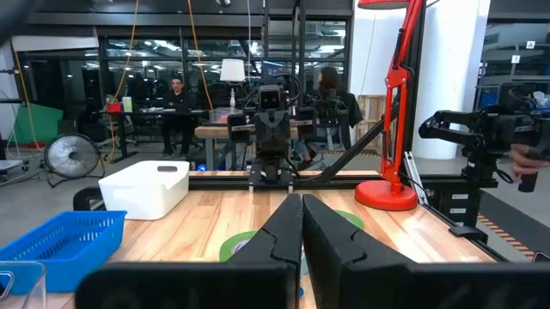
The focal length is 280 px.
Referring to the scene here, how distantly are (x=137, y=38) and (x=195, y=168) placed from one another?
11.153 feet

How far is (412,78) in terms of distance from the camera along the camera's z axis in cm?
64.2

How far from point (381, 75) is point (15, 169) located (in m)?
5.694

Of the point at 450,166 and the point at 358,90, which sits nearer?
the point at 450,166

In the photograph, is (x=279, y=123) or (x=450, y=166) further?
(x=450, y=166)

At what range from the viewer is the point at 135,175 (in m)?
0.700

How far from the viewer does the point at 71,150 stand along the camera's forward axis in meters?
3.333

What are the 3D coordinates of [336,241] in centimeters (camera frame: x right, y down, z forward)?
(1.5, 2.1, 6.8)

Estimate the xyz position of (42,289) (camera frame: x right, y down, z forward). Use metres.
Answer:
(-0.205, 0.116, 0.241)

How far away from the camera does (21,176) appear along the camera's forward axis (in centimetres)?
349.2

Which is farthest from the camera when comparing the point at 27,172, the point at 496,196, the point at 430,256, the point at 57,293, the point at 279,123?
the point at 27,172

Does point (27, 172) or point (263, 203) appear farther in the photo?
point (27, 172)

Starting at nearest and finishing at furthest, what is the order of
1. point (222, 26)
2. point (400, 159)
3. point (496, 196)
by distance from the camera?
point (400, 159), point (496, 196), point (222, 26)

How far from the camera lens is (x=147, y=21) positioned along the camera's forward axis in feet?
15.196

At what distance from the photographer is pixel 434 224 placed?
1.876 ft

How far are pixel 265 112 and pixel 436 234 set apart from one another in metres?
0.414

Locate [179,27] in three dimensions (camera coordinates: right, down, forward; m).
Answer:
(-1.631, -2.177, 4.618)

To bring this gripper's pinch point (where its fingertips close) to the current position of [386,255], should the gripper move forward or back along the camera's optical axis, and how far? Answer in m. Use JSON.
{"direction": "back", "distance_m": 0.049}

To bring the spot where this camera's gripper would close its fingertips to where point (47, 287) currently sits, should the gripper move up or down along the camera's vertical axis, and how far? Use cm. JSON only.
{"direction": "down", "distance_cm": 15.1}

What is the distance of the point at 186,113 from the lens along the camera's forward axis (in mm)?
3611

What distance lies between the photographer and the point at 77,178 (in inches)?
137.13

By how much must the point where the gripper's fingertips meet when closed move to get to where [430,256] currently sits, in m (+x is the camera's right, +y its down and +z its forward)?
(0.244, 0.145, 0.348)

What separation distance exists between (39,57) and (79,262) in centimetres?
604.7

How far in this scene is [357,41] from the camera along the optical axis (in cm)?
490.1

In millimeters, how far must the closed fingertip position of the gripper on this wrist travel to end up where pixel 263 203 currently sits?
575

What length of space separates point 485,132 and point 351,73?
15.060ft

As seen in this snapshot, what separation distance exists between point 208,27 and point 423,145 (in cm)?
405.6
